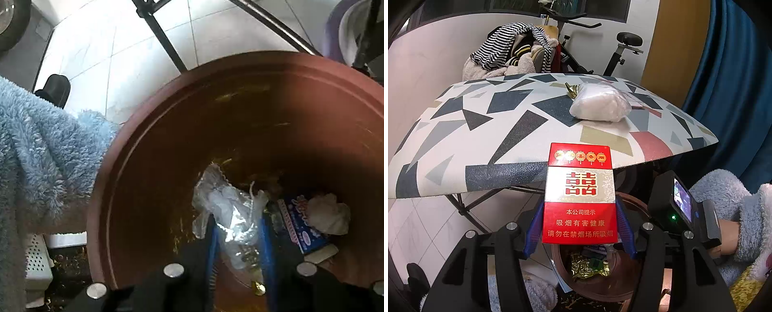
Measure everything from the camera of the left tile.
<question>Checking: how far is the white crumpled tissue at pixel [329, 213] from my camera right now?</question>
<answer>Looks like 28.4 centimetres.</answer>
<question>In this picture, how far from the camera is the blue packet at pixel [298, 223]?</question>
<answer>It's about 30.9 centimetres away.</answer>
<question>How far from the camera would you say the point at [64, 279] is?</question>
<answer>Close to 66.0 centimetres.</answer>
<question>How much distance lies between the blue packet at pixel [298, 223] and the white crumpled tissue at pixel [329, 213], point to point?</question>
<answer>roughly 4.6 centimetres</answer>
